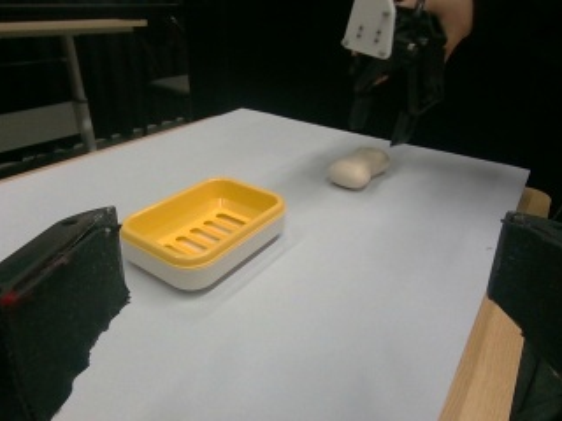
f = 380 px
> Locate a yellow soap dish with one point. It may not be in the frame, in which case answer missing.
<204, 230>
> I want to know how far the point at <408, 207> is from the camera. Measure in cm.
42.4
> What distance is the point at <380, 155> from the camera at (cm)?
47.4
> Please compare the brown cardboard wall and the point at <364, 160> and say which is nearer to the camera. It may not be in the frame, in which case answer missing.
missing
